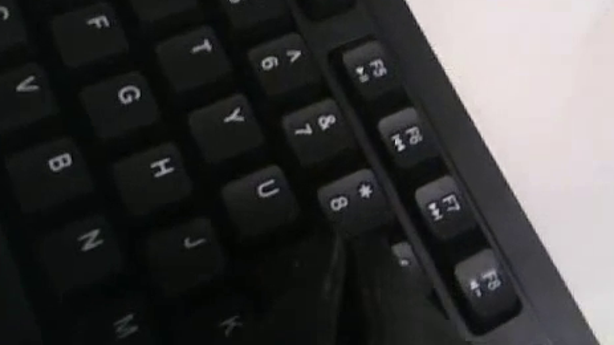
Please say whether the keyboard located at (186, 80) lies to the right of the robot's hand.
Nope
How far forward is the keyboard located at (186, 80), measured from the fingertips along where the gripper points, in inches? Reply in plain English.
Along the gripper's pointing direction, the keyboard located at (186, 80) lies ahead of the fingertips by 1.8 in.
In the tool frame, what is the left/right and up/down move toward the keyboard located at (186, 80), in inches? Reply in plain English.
To center the keyboard located at (186, 80) on the tool axis, the gripper moves 1.4 in to the left and 1.3 in up.
